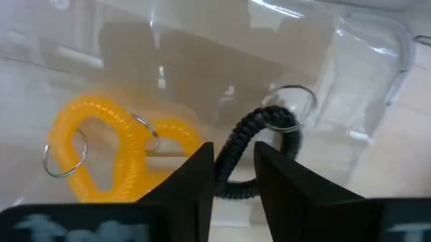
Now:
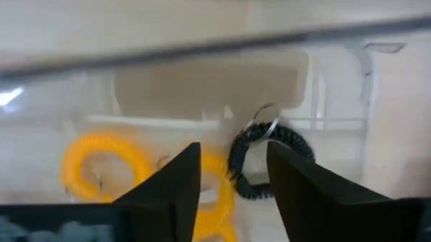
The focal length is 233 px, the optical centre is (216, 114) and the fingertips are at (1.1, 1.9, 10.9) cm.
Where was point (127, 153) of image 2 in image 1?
[119, 121]
